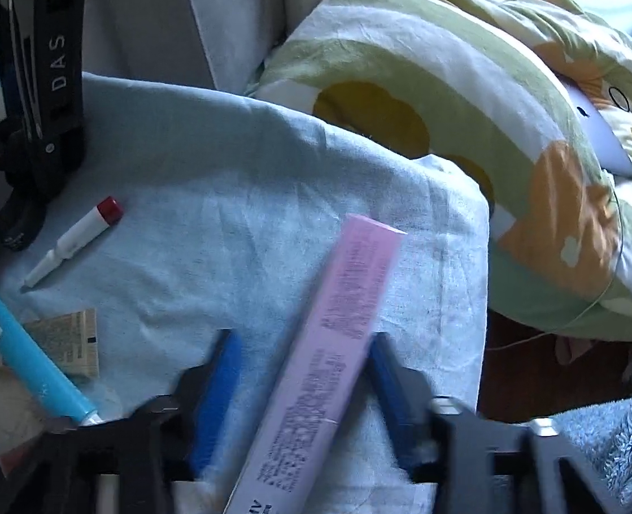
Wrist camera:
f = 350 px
depth of the surface at (444,144) = 35.5 centimetres.
the surface at (467,397) depth (from camera) = 12.5 centimetres.
closer to camera (the surface at (462,433) vs the surface at (165,217)) = The surface at (462,433).
